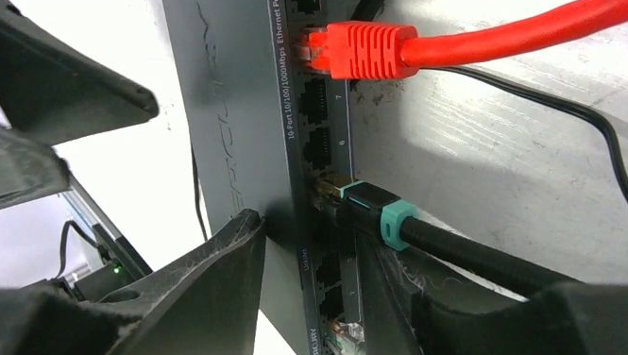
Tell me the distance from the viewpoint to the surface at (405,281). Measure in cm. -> approximately 8.1 centimetres
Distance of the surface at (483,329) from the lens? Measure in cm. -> approximately 4.4 centimetres
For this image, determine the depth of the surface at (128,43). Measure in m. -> approximately 0.285 metres
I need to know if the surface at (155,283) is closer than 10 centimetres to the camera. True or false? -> true
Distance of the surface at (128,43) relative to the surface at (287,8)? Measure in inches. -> approximately 8.8 inches
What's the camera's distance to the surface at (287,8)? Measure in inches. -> approximately 4.2 inches
